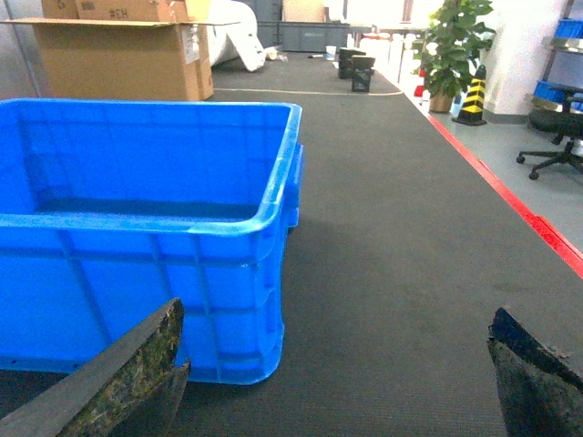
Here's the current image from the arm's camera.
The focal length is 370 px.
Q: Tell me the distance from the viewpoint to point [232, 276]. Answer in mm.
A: 256 millimetres
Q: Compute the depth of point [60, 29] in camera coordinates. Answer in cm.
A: 109.2 centimetres
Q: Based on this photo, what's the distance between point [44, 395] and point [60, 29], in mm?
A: 1369 millimetres
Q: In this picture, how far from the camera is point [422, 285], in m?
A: 0.442 metres
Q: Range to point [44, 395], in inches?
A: 2.6 inches
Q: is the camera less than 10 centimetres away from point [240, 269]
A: no
